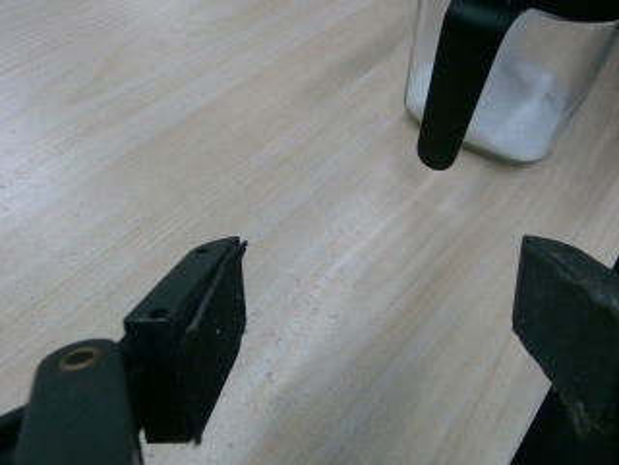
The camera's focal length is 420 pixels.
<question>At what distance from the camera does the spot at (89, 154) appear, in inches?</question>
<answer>7.8 inches.</answer>
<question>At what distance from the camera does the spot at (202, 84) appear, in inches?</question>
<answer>8.8 inches.</answer>
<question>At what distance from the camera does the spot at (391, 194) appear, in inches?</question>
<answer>6.9 inches.</answer>
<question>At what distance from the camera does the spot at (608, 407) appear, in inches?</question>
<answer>2.6 inches.</answer>
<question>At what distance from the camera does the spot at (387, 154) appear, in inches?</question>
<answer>7.4 inches.</answer>
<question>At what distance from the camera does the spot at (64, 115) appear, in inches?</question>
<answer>8.4 inches.</answer>
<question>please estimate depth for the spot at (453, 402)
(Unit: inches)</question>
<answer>5.0 inches.</answer>
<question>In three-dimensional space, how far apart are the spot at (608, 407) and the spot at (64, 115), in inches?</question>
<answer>9.4 inches.</answer>
